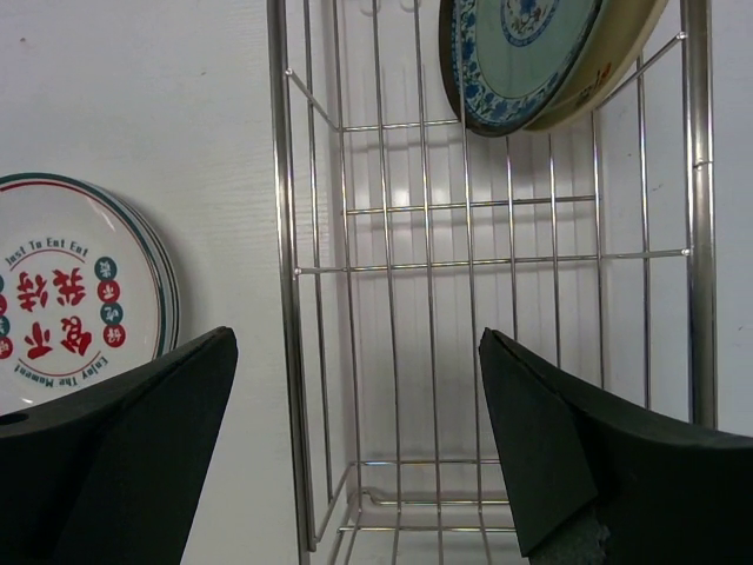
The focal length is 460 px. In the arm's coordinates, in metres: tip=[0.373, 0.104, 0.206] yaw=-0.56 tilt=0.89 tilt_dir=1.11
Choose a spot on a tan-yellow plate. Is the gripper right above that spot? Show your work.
Tan-yellow plate: at (626, 22)
Where the gripper would land: (400, 311)
Offset right in the picture ≈ 0.102 m
Offset up in the picture ≈ 0.127 m
Picture right, in the arm's axes = (cos(yaw), sin(yaw)) = (cos(-0.56), sin(-0.56)) = (0.847, -0.531)
Picture up, in the arm's axes = (-sin(yaw), cos(yaw)) = (0.531, 0.847)
Move = offset right · picture right + offset up · picture up = 0.102 · (0.847, -0.531) + 0.127 · (0.531, 0.847) = (0.154, 0.053) m
New position = tip + move = (0.373, 0.104) + (0.154, 0.053) = (0.527, 0.157) m
Distance to move = √(0.154² + 0.053²) = 0.163 m
Lined up (within 0.02 m)? 0.163 ≥ 0.02, so no
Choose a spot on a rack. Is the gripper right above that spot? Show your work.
Rack: at (427, 232)
Where the gripper would land: (400, 311)
Offset right in the picture ≈ 0.018 m
Offset up in the picture ≈ 0.055 m
Picture right, in the arm's axes = (cos(yaw), sin(yaw)) = (cos(-0.56), sin(-0.56)) = (0.847, -0.531)
Picture up, in the arm's axes = (-sin(yaw), cos(yaw)) = (0.531, 0.847)
Move = offset right · picture right + offset up · picture up = 0.018 · (0.847, -0.531) + 0.055 · (0.531, 0.847) = (0.044, 0.037) m
New position = tip + move = (0.373, 0.104) + (0.044, 0.037) = (0.417, 0.141) m
Distance to move = √(0.044² + 0.037²) = 0.057 m
Lined up (within 0.02 m)? 0.057 ≥ 0.02, so no
